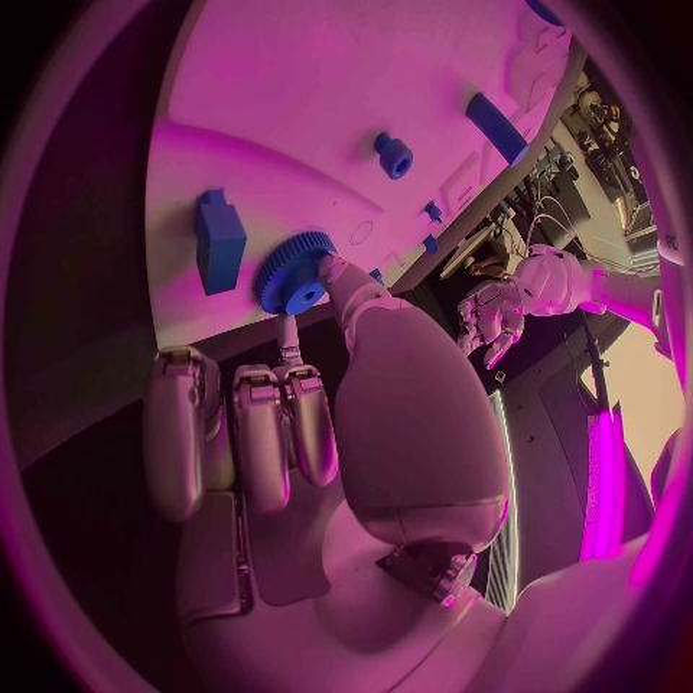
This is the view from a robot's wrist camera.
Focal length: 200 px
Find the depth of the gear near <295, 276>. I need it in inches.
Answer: 4.4 in
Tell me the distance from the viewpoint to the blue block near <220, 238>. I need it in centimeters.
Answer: 4.9 cm
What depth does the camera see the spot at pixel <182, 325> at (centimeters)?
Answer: 9.5 cm
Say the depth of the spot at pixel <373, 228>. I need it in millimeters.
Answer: 157 mm
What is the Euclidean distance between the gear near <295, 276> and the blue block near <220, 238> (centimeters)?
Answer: 6.4 cm
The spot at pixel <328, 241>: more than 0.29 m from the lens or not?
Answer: no
